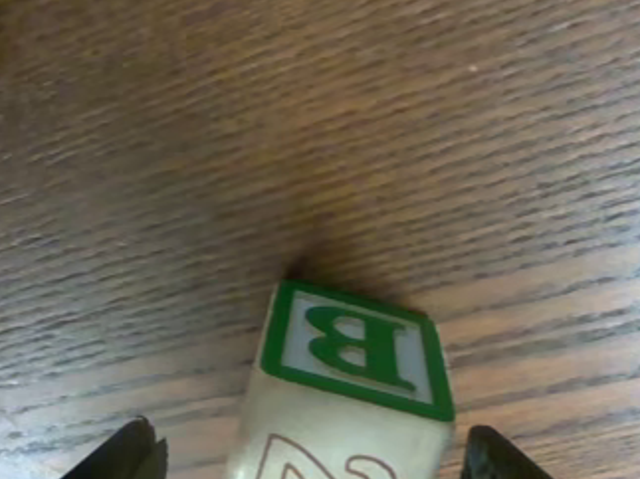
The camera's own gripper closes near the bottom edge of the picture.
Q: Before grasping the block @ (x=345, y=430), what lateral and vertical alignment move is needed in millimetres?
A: 6 mm to the right and 8 mm up
